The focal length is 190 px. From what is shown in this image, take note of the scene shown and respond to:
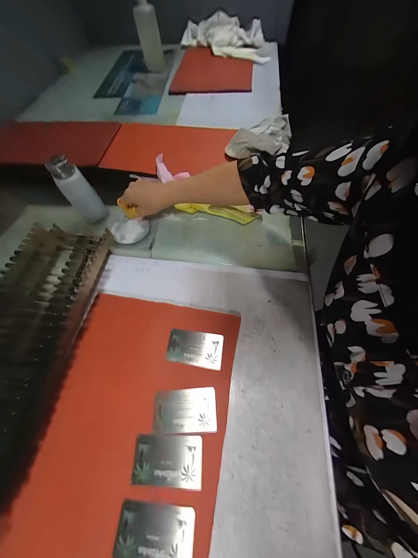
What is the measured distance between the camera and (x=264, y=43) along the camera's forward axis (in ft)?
2.304

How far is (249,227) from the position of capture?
406 millimetres

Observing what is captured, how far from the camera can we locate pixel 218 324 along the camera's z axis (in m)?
0.306

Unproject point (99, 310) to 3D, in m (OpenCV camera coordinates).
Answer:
(-0.190, 0.056, 0.322)

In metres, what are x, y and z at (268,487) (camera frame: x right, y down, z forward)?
(0.073, 0.254, 0.227)

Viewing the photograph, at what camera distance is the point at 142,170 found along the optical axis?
0.770 metres

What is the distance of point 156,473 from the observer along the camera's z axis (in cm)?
23.0

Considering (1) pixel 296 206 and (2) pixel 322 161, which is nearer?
(2) pixel 322 161

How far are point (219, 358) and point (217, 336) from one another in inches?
1.25

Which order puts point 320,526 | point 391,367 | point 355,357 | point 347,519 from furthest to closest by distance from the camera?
point 347,519, point 320,526, point 355,357, point 391,367

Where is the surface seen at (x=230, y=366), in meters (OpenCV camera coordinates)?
(0.033, 0.131, 0.278)

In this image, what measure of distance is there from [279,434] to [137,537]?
197mm

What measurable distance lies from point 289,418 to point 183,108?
0.992 metres

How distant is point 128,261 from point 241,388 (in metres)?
0.306

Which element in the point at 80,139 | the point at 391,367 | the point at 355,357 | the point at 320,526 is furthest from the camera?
the point at 80,139

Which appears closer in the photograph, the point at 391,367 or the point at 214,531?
the point at 391,367

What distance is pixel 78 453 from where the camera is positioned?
0.799ft

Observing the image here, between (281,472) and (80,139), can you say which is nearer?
(281,472)

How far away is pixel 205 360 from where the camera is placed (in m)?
0.283

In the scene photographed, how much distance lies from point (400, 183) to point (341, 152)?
0.307ft

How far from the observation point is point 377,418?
14.9 centimetres

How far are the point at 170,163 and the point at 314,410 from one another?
2.679 ft

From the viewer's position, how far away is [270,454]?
9.43 inches
